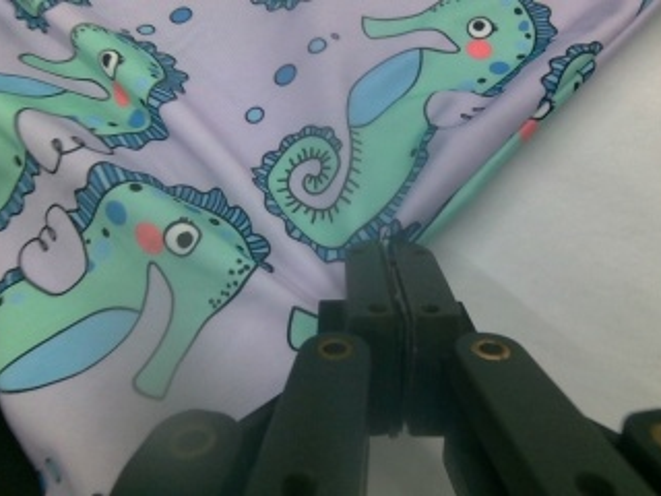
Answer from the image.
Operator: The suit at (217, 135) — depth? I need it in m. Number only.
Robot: 0.144
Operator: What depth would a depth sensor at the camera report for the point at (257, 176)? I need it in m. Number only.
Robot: 0.132
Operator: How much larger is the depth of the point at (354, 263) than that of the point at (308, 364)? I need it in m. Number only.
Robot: 0.026
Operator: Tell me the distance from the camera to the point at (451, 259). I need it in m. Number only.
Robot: 0.119
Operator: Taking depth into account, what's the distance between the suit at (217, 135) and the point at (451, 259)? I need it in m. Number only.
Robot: 0.082
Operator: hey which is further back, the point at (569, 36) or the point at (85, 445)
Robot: point at (569, 36)
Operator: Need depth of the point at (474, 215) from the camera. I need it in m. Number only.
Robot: 0.115
